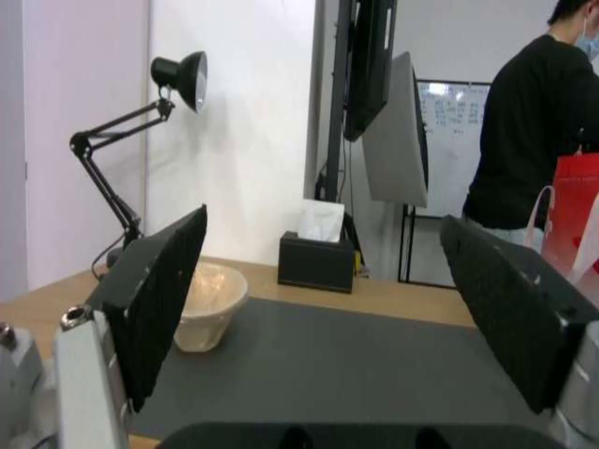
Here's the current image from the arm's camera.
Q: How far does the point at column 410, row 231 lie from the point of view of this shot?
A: roughly 224.3cm
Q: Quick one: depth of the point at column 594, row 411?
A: roughly 7.1cm
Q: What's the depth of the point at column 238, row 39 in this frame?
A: roughly 93.9cm
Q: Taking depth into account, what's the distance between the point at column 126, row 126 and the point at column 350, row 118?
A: roughly 75.5cm
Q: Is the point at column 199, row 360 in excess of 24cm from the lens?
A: yep
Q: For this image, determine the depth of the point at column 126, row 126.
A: roughly 96.2cm
